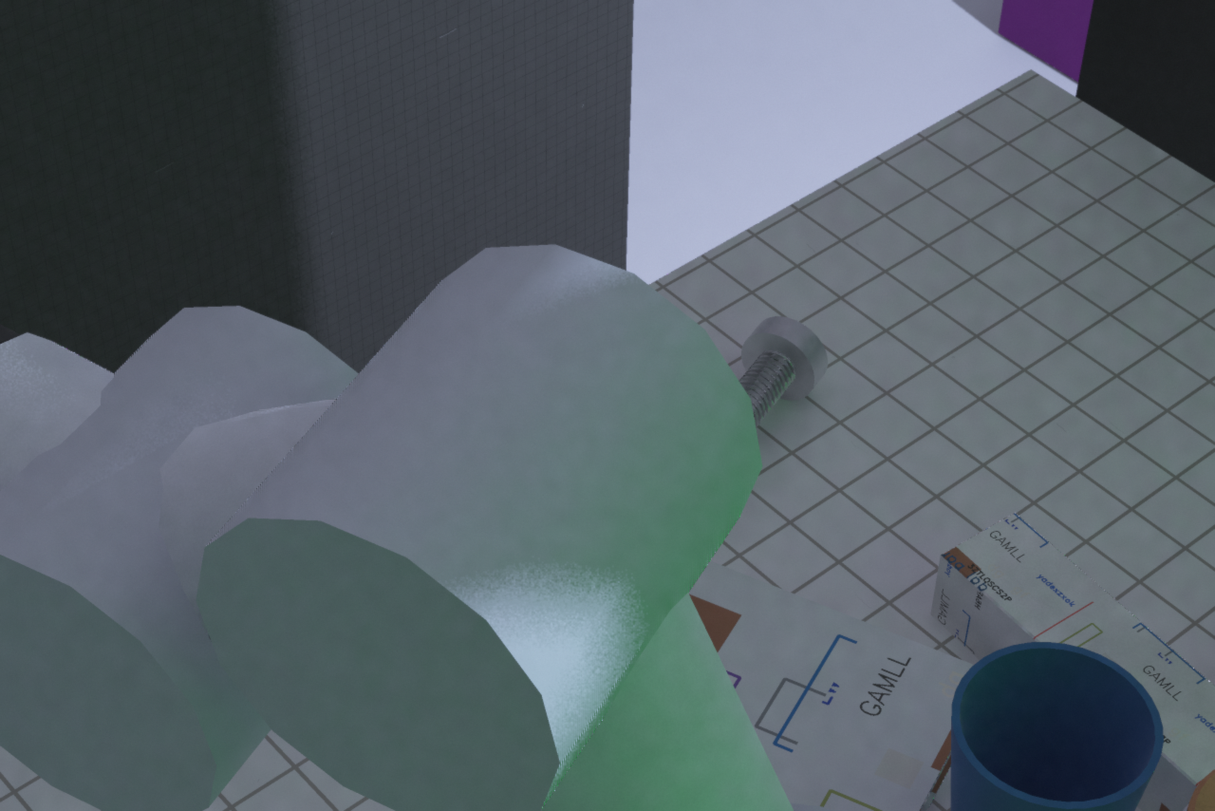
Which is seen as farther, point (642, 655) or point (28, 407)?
point (28, 407)

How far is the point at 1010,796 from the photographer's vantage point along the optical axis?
0.833 metres

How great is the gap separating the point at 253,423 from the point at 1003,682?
0.353 meters

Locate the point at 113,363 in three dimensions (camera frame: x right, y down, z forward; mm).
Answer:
(-296, -25, 1448)

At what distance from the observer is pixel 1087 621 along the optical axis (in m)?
0.973

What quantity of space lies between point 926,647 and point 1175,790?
11.9 cm

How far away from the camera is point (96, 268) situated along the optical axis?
54.91 inches

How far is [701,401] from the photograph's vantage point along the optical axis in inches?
23.89

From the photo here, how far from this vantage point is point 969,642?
1.008 m

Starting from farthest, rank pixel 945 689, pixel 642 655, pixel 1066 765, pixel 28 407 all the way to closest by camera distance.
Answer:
pixel 945 689 > pixel 1066 765 > pixel 28 407 > pixel 642 655

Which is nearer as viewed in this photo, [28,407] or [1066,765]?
[28,407]

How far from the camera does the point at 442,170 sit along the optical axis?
61.16 inches

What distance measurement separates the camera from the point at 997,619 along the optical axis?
0.983 meters

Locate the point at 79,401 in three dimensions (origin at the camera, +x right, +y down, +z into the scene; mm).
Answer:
(-149, -1, 679)

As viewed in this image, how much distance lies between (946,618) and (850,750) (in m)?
0.090

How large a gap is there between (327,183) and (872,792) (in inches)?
26.66

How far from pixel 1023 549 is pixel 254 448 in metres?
0.457

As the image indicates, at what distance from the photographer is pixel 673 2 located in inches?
100.58

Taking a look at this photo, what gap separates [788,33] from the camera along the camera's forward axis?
8.260ft

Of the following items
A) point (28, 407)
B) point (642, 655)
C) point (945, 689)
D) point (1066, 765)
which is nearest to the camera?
point (642, 655)

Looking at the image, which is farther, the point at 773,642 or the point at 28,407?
the point at 773,642

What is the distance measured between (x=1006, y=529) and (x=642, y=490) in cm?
45.2

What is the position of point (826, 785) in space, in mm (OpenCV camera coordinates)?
(85, 148, 941)
